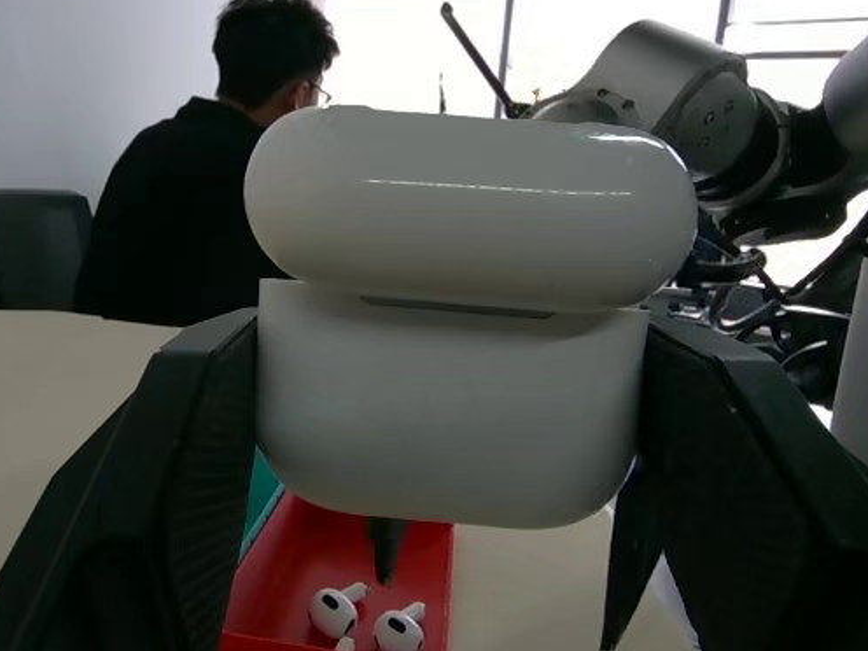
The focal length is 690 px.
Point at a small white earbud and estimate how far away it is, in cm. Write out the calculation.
Position in the image: (399, 636)
Edges: (375, 631), (422, 631)
Size in pixels = 422 - 375 = 47 px
Physical size ≈ 1.9 cm
Depth = focal length × physical size / size in pixels = 690 × 1.9 / 47 = 27.9 cm
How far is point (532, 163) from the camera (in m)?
0.079
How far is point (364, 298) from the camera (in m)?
0.087
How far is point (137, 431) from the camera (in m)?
0.067
